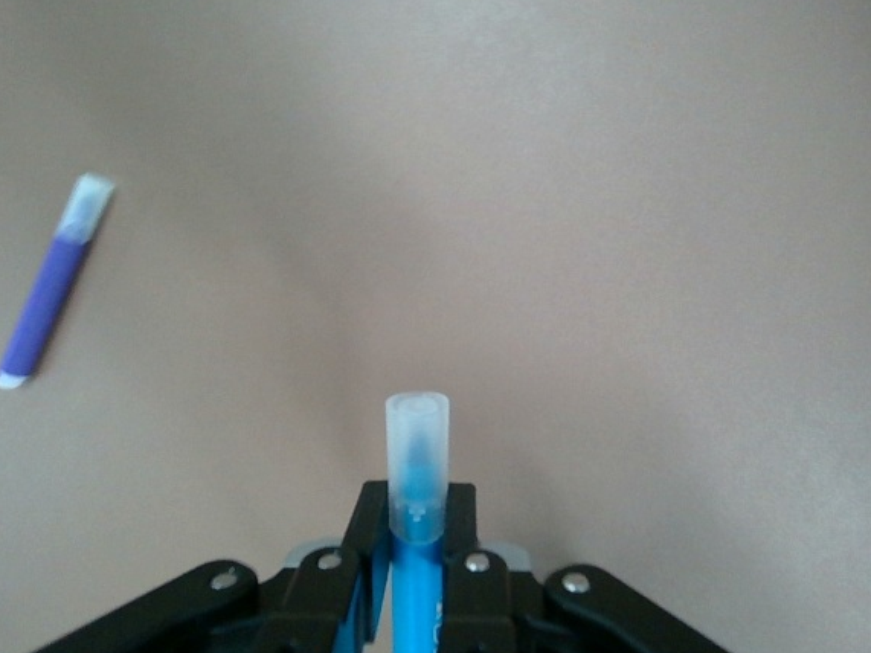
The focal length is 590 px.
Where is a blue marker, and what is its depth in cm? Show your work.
Position in the image: (93, 189)
Endpoints: (9, 388), (98, 177)
Apparent span = √((98 − 9)² + (388 − 177)²) = 229 px
True span ≈ 13.4 cm
Distance = focal length × true span / apparent span = 590 × 13.4 / 229 = 34.5 cm
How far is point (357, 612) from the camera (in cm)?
11.6
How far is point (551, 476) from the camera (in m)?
0.299
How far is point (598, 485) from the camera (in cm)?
29.6
